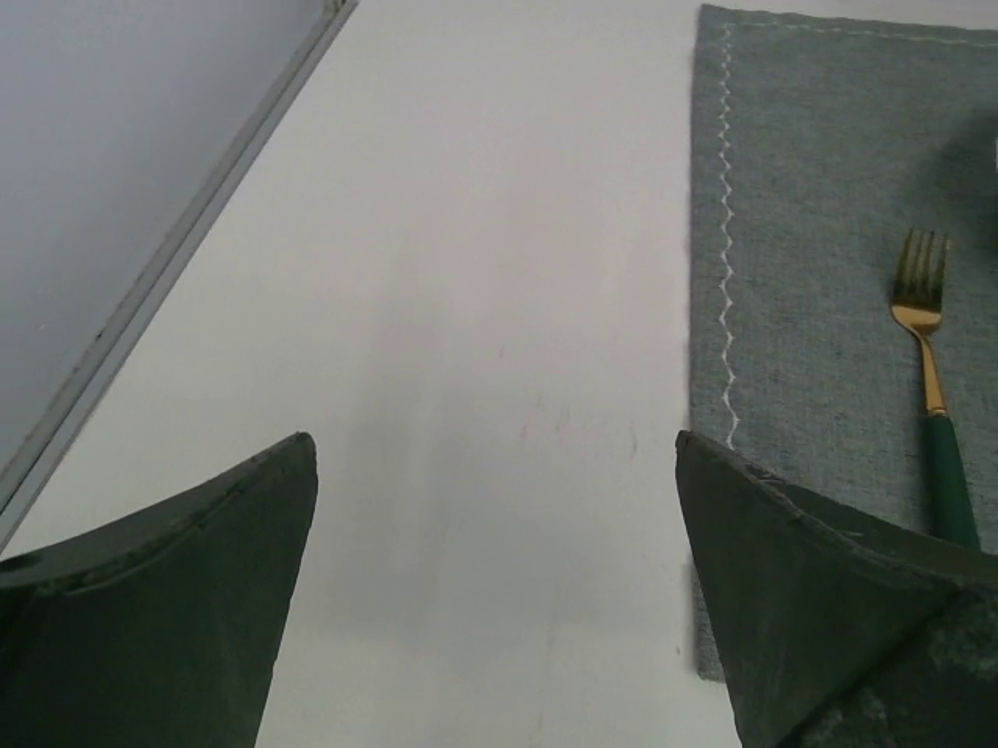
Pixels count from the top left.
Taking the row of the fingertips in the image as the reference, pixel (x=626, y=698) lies below it.
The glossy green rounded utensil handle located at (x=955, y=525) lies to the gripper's right.
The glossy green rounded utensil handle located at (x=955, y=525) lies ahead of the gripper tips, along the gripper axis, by 2.5 centimetres.
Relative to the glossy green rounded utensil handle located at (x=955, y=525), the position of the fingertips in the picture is higher.
